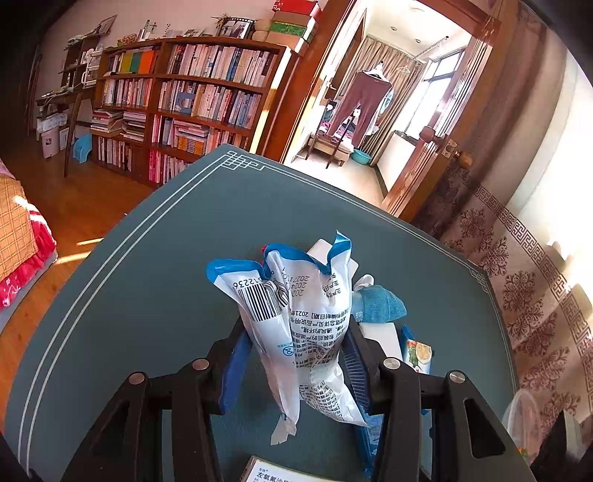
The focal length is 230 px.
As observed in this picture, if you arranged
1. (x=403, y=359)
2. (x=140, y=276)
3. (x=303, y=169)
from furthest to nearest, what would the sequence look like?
1. (x=303, y=169)
2. (x=403, y=359)
3. (x=140, y=276)

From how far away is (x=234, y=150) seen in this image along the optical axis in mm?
433

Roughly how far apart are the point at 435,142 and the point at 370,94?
2.037 m

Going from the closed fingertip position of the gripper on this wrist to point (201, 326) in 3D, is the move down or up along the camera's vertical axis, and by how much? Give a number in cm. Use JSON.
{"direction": "down", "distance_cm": 2.5}

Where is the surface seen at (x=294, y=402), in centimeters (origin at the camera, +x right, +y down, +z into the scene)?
(-0.2, 7.6, 10.6)

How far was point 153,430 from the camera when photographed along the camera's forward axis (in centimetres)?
4.9

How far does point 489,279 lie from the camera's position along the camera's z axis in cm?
49.7

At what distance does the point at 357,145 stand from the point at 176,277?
257.7cm

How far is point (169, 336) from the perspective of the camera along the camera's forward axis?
170 millimetres

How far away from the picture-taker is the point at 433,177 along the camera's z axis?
1.759 feet

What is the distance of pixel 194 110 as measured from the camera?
1.035 metres

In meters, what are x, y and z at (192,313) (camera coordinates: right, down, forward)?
(-0.098, 0.049, 0.193)

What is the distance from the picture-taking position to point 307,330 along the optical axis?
3.82 inches

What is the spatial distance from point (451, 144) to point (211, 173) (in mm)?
604

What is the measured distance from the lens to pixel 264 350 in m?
0.098

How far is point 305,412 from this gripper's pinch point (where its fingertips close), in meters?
0.104

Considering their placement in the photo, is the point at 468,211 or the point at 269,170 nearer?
the point at 269,170

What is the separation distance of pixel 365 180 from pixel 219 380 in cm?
359.8

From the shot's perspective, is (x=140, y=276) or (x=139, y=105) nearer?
(x=140, y=276)

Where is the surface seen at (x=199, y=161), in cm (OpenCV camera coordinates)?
(-18.1, -18.1, 36.2)

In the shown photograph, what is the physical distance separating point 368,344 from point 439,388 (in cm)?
3.7

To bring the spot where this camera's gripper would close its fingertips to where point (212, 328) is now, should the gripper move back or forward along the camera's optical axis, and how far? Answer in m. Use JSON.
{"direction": "forward", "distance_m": 0.061}

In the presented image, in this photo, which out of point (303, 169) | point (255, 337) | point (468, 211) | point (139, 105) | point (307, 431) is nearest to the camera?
point (255, 337)

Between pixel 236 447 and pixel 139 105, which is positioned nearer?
pixel 236 447

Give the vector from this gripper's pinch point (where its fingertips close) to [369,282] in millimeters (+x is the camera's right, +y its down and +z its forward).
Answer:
(86, -8, 135)

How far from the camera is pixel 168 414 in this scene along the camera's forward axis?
132 millimetres

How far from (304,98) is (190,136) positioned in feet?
2.383
